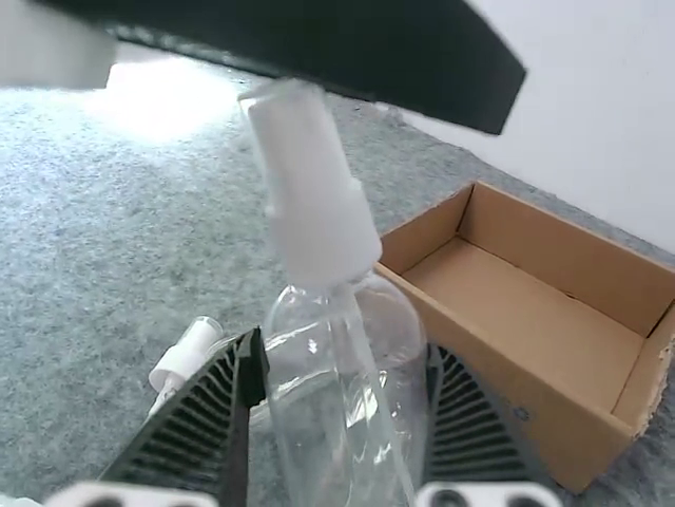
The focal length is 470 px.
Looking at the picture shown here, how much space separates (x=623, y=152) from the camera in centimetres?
47.4

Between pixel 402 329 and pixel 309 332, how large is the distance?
22mm

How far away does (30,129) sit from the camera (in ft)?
1.57

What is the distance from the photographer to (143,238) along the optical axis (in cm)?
37.3

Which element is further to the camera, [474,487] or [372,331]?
[372,331]

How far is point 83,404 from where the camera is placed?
25.5 cm

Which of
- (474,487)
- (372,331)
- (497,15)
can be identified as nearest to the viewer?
(474,487)

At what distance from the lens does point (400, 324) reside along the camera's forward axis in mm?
114

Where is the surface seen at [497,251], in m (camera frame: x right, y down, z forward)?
(0.130, -0.002, 0.413)

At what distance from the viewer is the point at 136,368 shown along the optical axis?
27.9 centimetres

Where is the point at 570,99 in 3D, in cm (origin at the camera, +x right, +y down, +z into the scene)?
(22.8, -15.8, 48.9)

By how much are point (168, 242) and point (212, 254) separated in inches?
1.43

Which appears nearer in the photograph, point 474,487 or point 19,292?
point 474,487

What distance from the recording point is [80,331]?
0.959 ft

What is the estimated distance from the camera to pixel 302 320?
112 millimetres

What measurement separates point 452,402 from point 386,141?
1.721 ft

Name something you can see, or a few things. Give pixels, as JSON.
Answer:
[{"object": "clear bottle", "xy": [338, 401]}]

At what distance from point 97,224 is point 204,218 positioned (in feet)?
0.27
